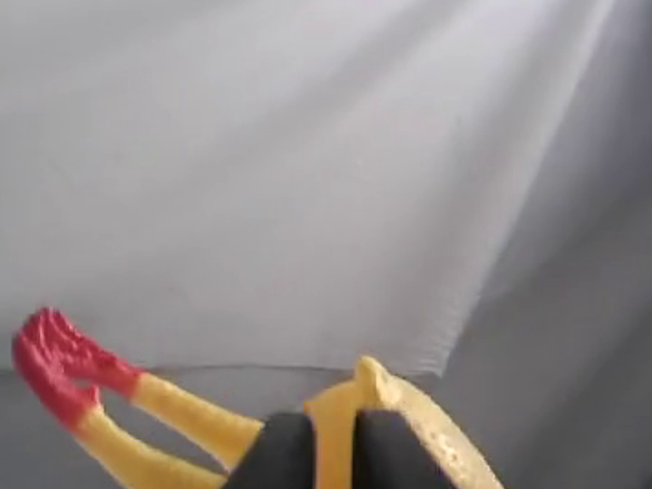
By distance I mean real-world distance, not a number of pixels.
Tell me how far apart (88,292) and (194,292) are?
101 mm

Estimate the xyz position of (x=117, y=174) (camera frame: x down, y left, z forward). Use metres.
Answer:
(-0.064, 0.190, 0.825)

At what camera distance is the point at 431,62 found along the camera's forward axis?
36.73 inches

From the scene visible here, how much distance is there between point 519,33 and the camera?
970 millimetres

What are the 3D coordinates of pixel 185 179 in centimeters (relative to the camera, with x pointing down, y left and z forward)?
(-6.1, 13.3, 85.1)

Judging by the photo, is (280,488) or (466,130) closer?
(280,488)

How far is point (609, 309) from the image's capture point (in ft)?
3.63

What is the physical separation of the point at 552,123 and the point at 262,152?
34.7 centimetres

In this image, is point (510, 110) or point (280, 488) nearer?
point (280, 488)

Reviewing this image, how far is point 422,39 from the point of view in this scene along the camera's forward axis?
3.030ft

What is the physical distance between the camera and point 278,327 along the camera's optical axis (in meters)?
0.93

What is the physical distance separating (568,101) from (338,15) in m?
0.30

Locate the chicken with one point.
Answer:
(452,460)

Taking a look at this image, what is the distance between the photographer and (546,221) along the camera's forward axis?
103.7 cm

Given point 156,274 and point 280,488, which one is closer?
point 280,488

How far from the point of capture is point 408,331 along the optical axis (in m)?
0.99

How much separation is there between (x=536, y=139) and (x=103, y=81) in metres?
0.48

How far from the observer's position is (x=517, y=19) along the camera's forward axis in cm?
96.5
